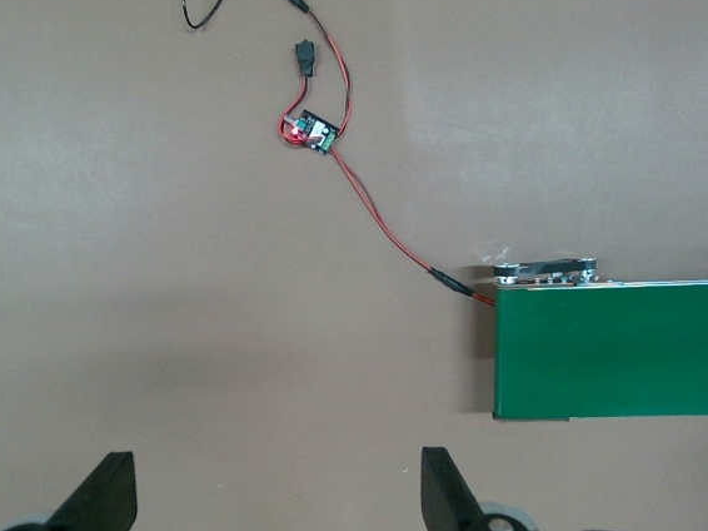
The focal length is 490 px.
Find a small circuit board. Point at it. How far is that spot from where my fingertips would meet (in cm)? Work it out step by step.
Where the fingertips would meet: pixel (281, 460), depth ≈ 16.4 cm
Small circuit board: pixel (320, 133), depth ≈ 57.0 cm
Forward = object depth − fingertip depth = 57.0 − 16.4 = 40.6 cm
Right of the fingertips ≈ 2.1 cm
Down from the fingertips ≈ -23.1 cm
Distance = √(forward² + right² + down²) = √(40.6² + 2.1² + (-23.1)²) = 46.8 cm
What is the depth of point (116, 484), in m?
0.137
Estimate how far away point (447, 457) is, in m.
0.151
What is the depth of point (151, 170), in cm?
59.8
